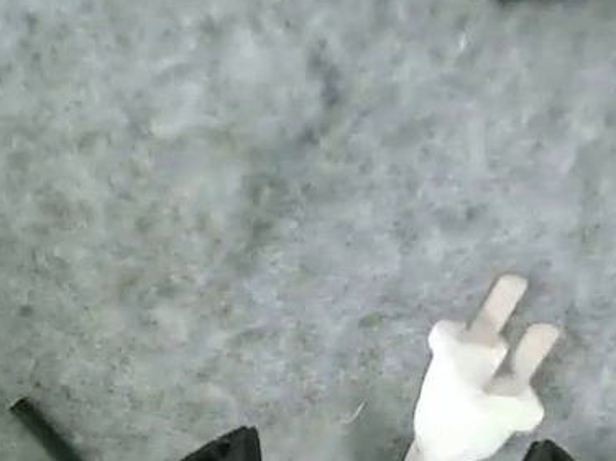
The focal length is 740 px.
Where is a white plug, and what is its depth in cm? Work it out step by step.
Location: (472, 399)
Edges: (423, 385), (542, 412)
Size in pixels = sqrt((542 - 423)^2 + (412 - 385)^2) = 122 px
Physical size ≈ 2.3 cm
Distance = focal length * physical size / size in pixels = 740 * 2.3 / 122 = 14.0 cm
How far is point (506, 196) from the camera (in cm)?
12.7
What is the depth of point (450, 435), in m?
0.14
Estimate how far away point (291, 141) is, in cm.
13.1
